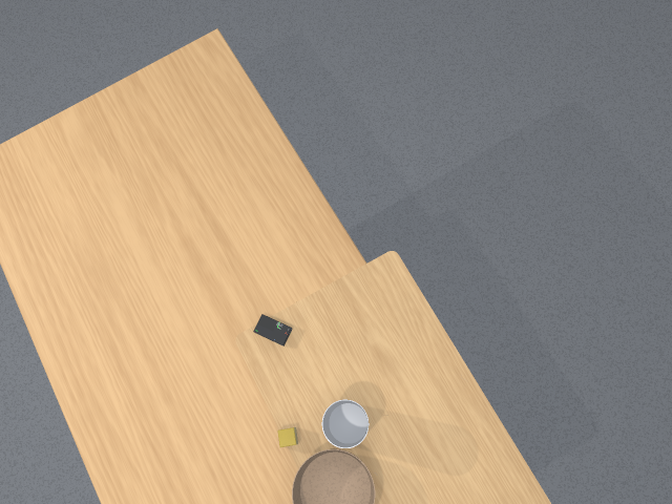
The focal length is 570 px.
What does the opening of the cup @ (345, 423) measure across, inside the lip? ~6.2 cm.
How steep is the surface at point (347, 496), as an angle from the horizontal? ~0°.
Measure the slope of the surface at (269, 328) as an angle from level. ~0°.
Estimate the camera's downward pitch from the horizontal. ~73°.
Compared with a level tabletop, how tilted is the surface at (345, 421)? ~0°.
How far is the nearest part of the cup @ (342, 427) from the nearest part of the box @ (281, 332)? ~12.4 cm.
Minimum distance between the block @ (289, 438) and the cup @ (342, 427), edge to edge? ~4.9 cm.
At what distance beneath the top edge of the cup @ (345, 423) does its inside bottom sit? ~9.1 cm.
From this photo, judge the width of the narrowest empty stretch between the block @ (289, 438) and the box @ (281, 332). ~12.4 cm.
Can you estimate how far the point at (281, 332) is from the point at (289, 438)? ~16.0 cm.
